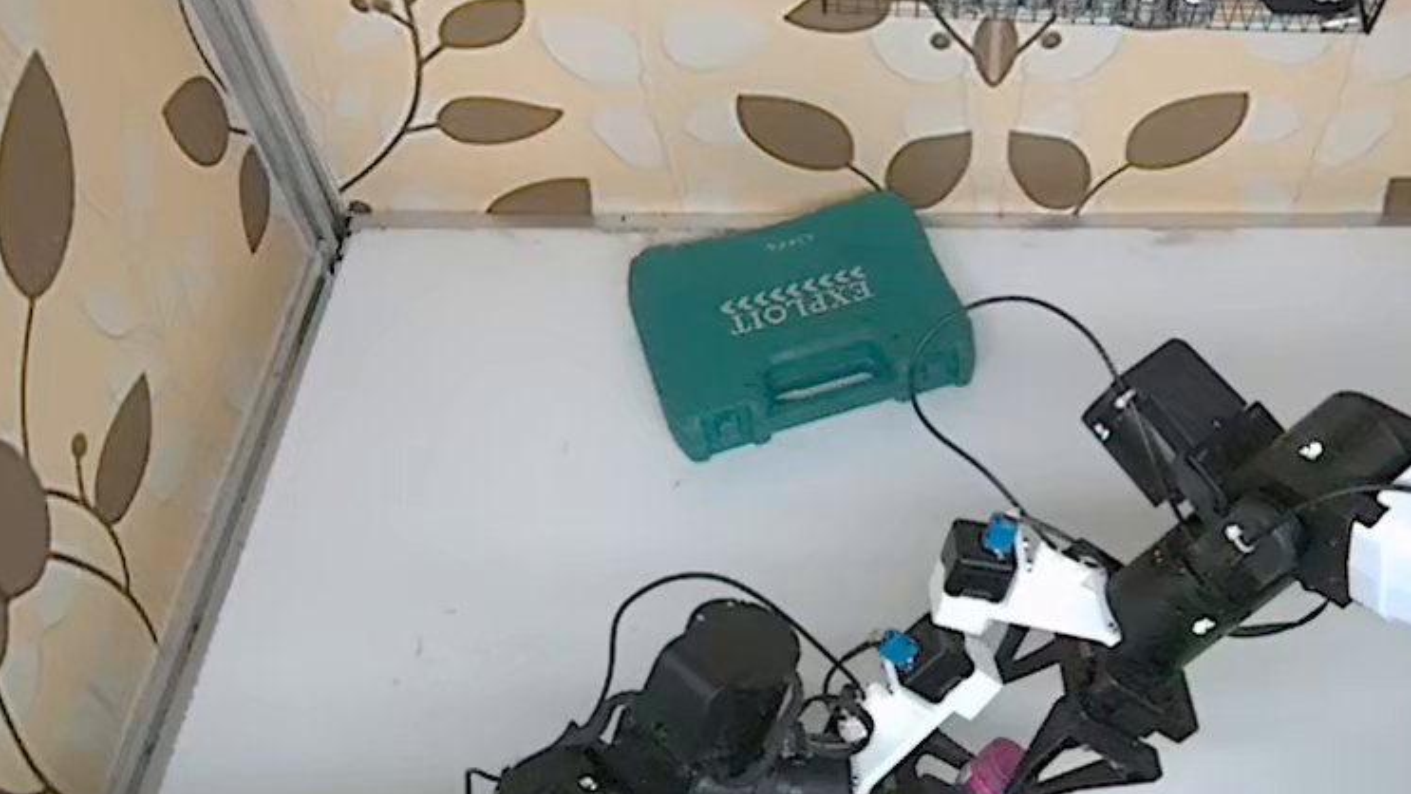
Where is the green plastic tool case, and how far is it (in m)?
(781, 323), 1.096 m
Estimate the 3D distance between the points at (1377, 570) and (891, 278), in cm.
63.3
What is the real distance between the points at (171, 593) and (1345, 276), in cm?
97.9
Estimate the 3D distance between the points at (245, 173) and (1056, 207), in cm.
69.4
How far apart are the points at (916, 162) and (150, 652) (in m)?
0.710
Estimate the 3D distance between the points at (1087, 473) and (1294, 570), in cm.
12.5
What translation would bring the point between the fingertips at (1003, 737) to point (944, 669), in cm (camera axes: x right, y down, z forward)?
-3.4, -5.4, -7.9
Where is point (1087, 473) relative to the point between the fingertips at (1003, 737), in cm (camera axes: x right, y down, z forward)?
3.7, -14.7, -6.0
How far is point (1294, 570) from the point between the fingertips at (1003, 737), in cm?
22.1
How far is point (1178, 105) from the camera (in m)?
1.172
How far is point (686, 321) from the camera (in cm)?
111.5
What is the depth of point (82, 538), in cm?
93.1
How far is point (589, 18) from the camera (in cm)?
111.3
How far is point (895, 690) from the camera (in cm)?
67.6
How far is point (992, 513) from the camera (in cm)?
67.0
